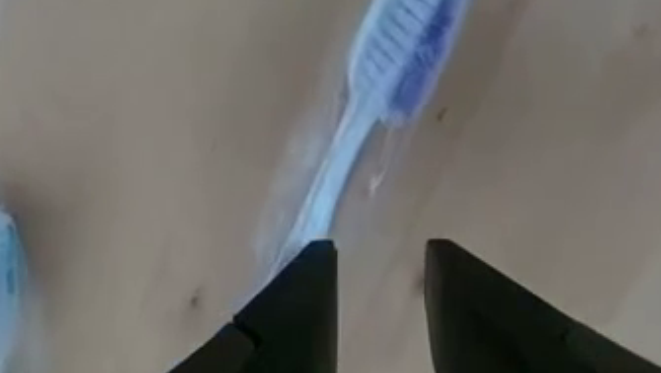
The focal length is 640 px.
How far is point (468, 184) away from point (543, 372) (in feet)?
0.224

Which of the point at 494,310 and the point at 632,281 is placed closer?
the point at 494,310

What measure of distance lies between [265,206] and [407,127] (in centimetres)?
3.4

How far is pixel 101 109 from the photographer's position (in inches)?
5.16

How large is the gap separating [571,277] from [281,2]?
0.269 feet

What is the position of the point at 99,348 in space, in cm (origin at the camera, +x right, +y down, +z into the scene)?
(-5.5, 3.9, 15.4)

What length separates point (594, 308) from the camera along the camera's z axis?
138 millimetres

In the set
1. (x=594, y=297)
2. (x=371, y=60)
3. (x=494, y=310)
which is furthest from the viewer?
(x=594, y=297)

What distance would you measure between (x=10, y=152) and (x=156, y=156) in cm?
3.3

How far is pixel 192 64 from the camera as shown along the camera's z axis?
0.412ft

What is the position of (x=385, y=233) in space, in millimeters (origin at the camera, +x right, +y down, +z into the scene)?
(12, 10, 136)

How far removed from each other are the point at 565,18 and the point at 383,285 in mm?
66

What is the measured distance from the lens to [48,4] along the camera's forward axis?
12.4cm

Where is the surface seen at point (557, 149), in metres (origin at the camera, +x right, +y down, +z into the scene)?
(0.044, -0.007, 0.125)

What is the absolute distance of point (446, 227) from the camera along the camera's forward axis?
134mm

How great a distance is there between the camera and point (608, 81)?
11.9 centimetres

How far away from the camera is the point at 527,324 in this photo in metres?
0.075

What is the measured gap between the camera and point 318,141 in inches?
5.08

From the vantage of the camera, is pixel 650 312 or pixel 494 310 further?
pixel 650 312

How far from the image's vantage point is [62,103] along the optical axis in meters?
0.131

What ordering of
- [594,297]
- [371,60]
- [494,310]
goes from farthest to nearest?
[594,297] → [371,60] → [494,310]

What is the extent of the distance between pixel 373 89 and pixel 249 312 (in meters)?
0.056

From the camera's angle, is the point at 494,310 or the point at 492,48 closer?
the point at 494,310
